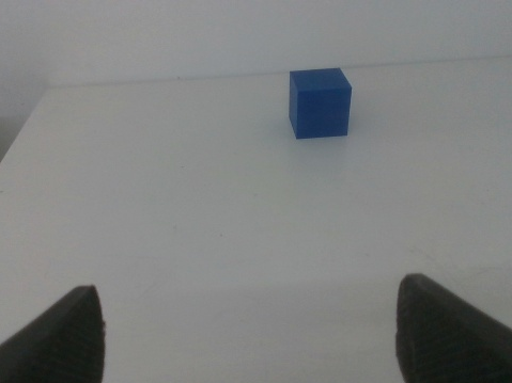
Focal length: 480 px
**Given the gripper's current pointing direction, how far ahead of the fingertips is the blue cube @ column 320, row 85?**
About 34.7 centimetres.

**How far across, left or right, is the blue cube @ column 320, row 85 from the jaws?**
From here, 7.1 centimetres right.

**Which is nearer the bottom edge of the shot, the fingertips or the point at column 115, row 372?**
The point at column 115, row 372 is closer to the bottom edge than the fingertips.

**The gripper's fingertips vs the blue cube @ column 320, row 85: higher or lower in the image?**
The gripper's fingertips are lower in the image.

